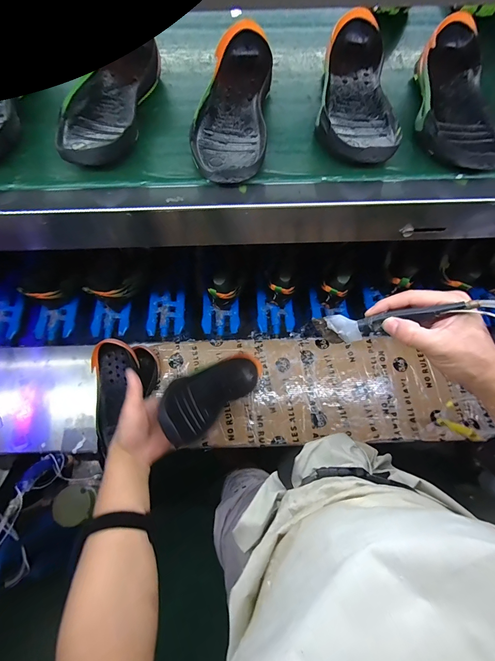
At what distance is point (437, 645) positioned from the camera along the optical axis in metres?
0.173

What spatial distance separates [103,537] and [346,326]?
0.374 metres

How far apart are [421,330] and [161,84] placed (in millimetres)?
534

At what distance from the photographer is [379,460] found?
1.433 feet

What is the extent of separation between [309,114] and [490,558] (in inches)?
21.65

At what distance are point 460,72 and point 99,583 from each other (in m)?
0.826

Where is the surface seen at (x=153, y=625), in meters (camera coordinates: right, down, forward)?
(-0.102, 0.321, 0.337)

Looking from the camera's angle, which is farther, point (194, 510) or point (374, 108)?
point (194, 510)

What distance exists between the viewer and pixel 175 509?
93.7 cm

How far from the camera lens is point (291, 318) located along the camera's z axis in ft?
2.683

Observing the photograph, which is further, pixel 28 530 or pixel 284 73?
pixel 28 530

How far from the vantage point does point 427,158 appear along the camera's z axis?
16.96 inches

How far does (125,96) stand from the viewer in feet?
1.466

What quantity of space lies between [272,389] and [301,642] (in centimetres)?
52.5

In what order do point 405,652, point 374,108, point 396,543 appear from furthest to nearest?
1. point 374,108
2. point 396,543
3. point 405,652

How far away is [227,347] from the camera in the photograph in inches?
29.06

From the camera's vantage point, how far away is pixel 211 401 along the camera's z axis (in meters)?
0.547

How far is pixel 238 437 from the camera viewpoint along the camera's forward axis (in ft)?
2.189

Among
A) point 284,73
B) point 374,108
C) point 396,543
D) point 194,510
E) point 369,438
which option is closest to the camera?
point 396,543

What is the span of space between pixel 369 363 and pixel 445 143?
0.460 metres

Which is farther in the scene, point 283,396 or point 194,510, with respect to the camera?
point 194,510

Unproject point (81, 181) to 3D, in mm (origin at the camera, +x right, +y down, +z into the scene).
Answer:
(-229, -207, 430)

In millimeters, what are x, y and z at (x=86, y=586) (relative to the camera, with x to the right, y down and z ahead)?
(-172, 272, 330)
